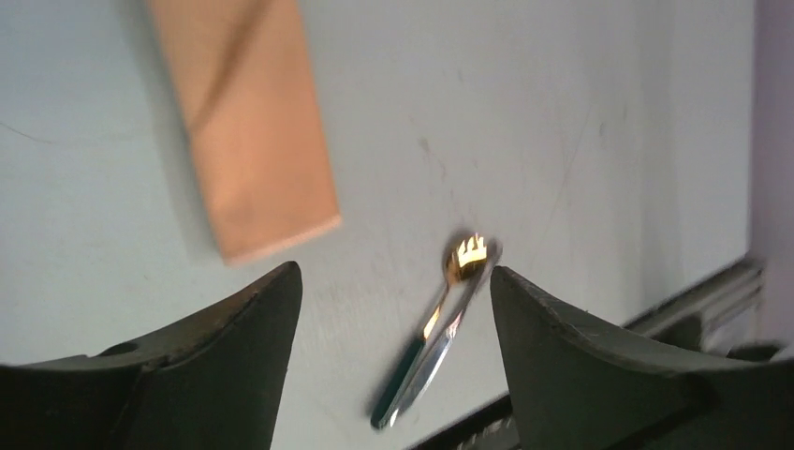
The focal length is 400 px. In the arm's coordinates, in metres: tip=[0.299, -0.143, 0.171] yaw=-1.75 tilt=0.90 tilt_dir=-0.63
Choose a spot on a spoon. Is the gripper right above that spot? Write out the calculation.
Spoon: pixel (464, 262)
Spot straight below the gripper: (296, 236)
Offset right in the picture ≈ 0.161 m
Offset up in the picture ≈ -0.037 m
Picture right, in the arm's axes = (cos(yaw), sin(yaw)) = (cos(-1.75), sin(-1.75)) = (-0.178, -0.984)
Picture up, in the arm's axes = (-sin(yaw), cos(yaw)) = (0.984, -0.178)
Move = offset right * picture right + offset up * picture up = 0.161 * (-0.178, -0.984) + (-0.037) * (0.984, -0.178) = (-0.065, -0.152) m
Goal = tip + move = (0.299, -0.143) + (-0.065, -0.152) = (0.234, -0.295) m
Length of the move = sqrt((-0.065)^2 + (-0.152)^2) = 0.165 m
Lined up (within 0.02 m)? 0.165 >= 0.02, so no
